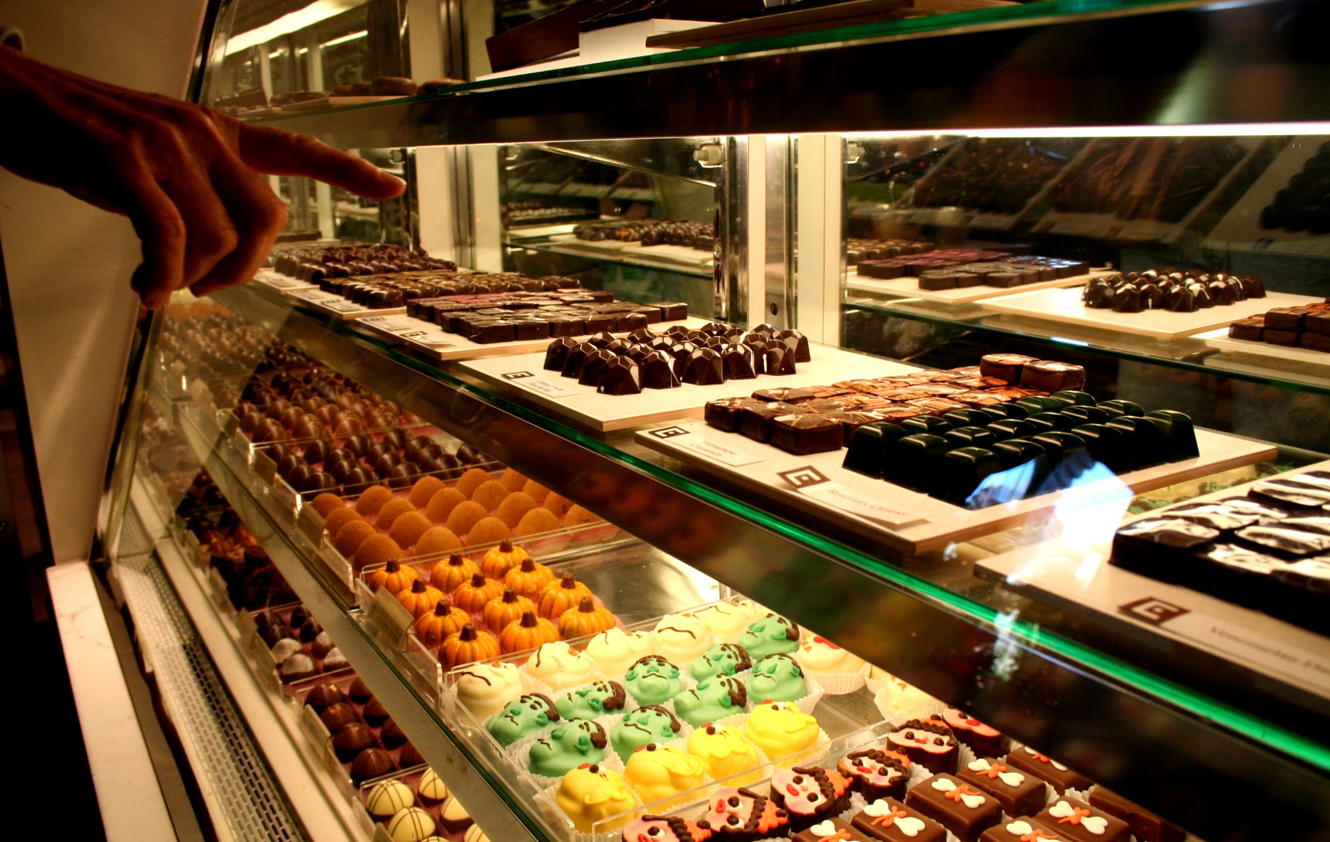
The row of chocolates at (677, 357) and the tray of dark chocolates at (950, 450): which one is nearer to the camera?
The tray of dark chocolates.
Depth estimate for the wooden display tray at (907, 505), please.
73.2 cm.
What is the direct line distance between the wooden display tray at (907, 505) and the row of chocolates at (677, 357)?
34.7 cm.
